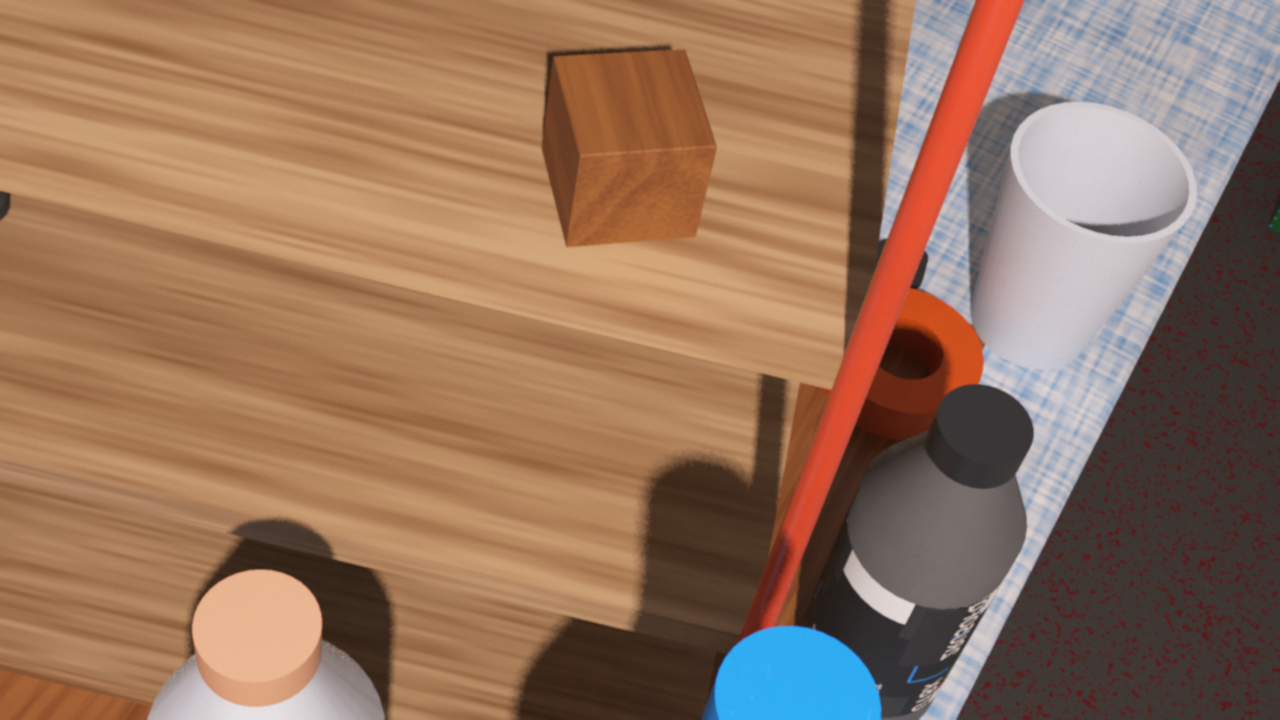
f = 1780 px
1. Please report the distance between the lens and the bottle at (x=927, y=546). I need it in meters. Leave out the unit.
0.557
2. Estimate the distance from the camera to the cube at (x=627, y=147). I need it in meters. Leave out the unit.
0.387
3. Looking at this photo, what's the depth of the cup at (x=1058, y=261) in meters? Leave out the unit.
0.699
